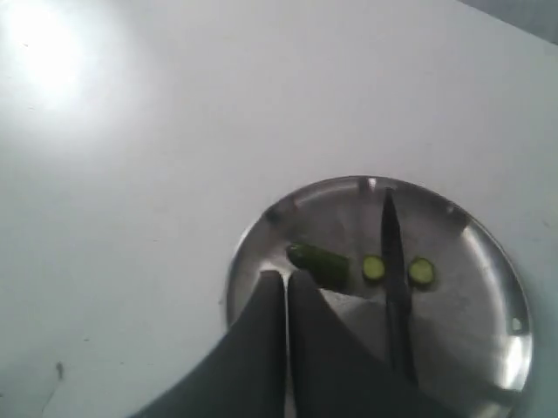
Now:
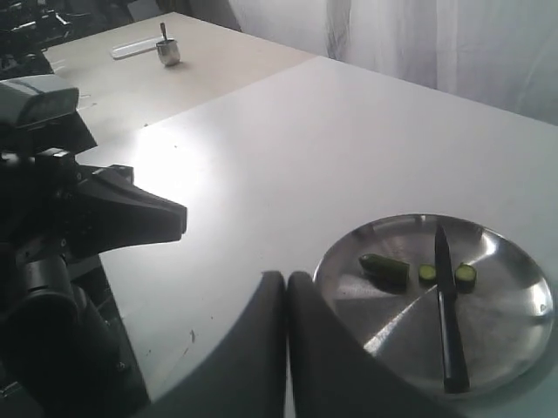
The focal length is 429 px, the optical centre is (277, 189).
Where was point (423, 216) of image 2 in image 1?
[371, 179]
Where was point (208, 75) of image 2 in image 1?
out of view
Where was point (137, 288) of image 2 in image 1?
out of view
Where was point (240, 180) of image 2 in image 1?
[126, 110]
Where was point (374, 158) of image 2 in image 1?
[306, 77]
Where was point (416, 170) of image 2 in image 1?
[359, 98]
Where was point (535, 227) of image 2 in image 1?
[502, 188]
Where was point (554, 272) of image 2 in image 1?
[524, 256]
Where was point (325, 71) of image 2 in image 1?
out of view
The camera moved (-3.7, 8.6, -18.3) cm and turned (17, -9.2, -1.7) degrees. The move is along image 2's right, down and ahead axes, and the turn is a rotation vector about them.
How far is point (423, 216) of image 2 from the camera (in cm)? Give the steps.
In image 1: (371, 179)
Lens distortion: small
With the camera's turn undone = (371, 179) rotated by (-17, 9.2, 1.7) degrees = (451, 317)
Shift in y = 317 - 216 = 101 px
Pixels from centre = 317 - 189 = 128 px
Depth = (focal length × move down - pixels from centre × move ahead) / shift = (429 × 8.6 - 128 × (-18.3)) / 101 = (3689.4 - (-2342.4)) / 101 = 6031.8 / 101 = 59.7 cm
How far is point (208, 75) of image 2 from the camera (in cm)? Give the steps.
In image 1: out of view, so can't triangulate
Depth by eye ≈ 134.6 cm
